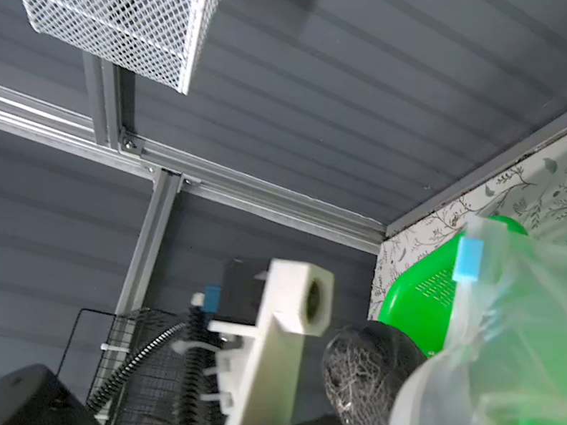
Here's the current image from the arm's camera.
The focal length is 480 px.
The spot at (x=428, y=299) appears at a camera distance of 52 centimetres.
The estimated distance from the spot at (x=402, y=135) to the spot at (x=76, y=261) is 51 centimetres.
In camera coordinates, the spot at (x=350, y=79) has a depth of 57 centimetres.
